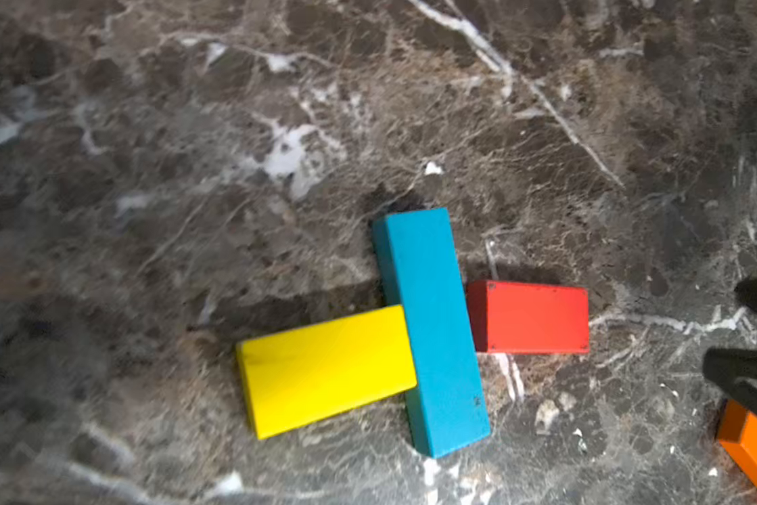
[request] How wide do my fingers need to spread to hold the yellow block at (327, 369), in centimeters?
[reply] Best guess: 3.0 cm.
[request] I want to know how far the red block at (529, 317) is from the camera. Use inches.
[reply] Its depth is about 8.0 in.
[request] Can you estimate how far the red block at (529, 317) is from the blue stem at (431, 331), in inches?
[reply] 2.0 in or so.
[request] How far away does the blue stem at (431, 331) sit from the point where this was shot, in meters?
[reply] About 0.179 m.
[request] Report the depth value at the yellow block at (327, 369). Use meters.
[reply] 0.159 m from the camera.
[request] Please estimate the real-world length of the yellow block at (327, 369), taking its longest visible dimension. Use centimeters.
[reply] My estimate is 6.1 cm.
